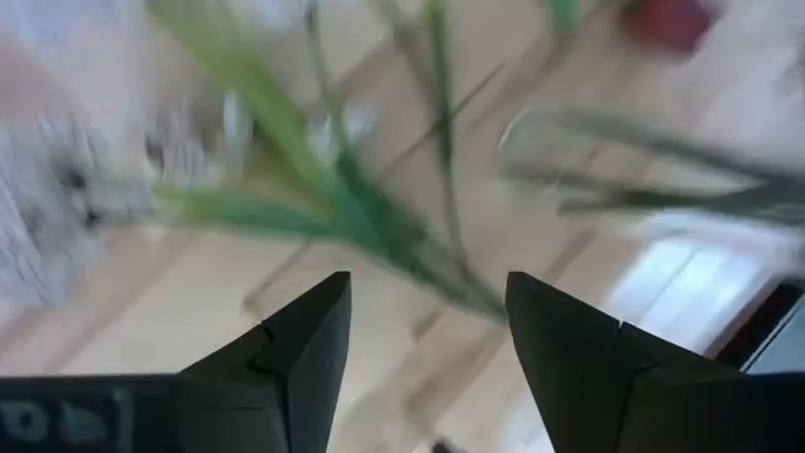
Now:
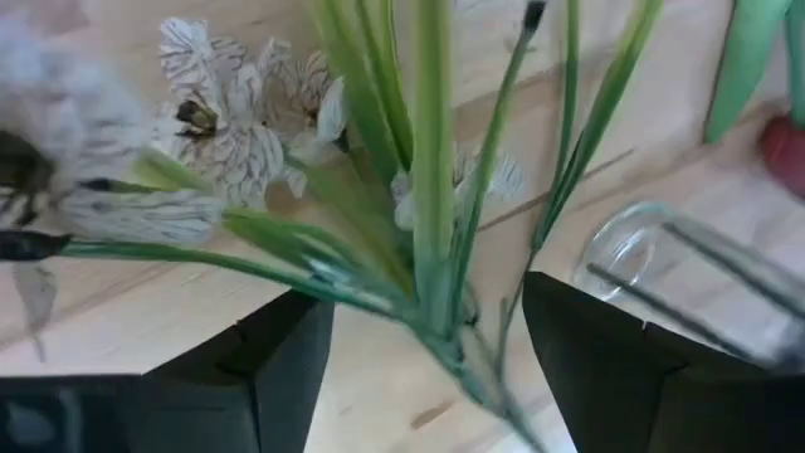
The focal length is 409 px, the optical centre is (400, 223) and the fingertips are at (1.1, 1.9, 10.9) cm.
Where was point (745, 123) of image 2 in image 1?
[595, 17]
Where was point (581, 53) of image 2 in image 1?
[404, 20]
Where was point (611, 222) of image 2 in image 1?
[507, 132]
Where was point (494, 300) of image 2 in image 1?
[437, 216]
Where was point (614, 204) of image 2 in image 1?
[502, 118]
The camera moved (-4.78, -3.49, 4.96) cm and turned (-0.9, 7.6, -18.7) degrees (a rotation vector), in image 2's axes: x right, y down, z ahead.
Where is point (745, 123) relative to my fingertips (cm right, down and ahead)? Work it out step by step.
Same point in image 1: (595, 17)
Lens distortion: small
With the camera's turn undone = (595, 17) rotated by (0.9, -7.6, 18.7) degrees = (586, 83)
Shift in x = 586 - 745 = -159 px
Pixels from centre = 586 - 400 = 186 px
Depth = (focal length * move right - pixels from centre * move ahead) / shift = (409 * (-4.78) - 186 * 4.96) / (-159) = (-1955.02 - 922.56) / (-159) = -2877.58 / (-159) = 18.1 cm
Right of the camera ~ 15.5 cm
Down from the camera ~ -4.5 cm
From the fingertips = (right, down, depth) - fingertips = (15.5, -4.5, 18.1) - (1.1, 1.9, 10.9) = (14.4, -6.4, 7.2) cm
Between the fingers? no
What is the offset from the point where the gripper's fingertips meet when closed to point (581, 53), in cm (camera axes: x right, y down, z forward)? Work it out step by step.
Same point in image 1: (404, 20)
Lens distortion: small
With the camera's turn undone = (404, 20) rotated by (0.9, -7.6, 18.7) degrees = (417, 16)
Shift in x = 417 - 581 = -164 px
Pixels from centre = 417 - 400 = 17 px
Depth = (focal length * move right - pixels from centre * move ahead) / shift = (409 * (-4.78) - 17 * 4.96) / (-164) = (-1955.02 - 84.32) / (-164) = -2039.34 / (-164) = 12.4 cm
Right of the camera = (x - centre x) * depth / focal length = (581 - 400) * 12.4 / 409 = 5.5 cm
Down from the camera = (y - centre y) * depth / focal length = (53 - 223) * 12.4 / 409 = -5.2 cm
From the fingertips = (right, down, depth) - fingertips = (5.5, -5.2, 12.4) - (1.1, 1.9, 10.9) = (4.4, -7.1, 1.5) cm
Between the fingers? no
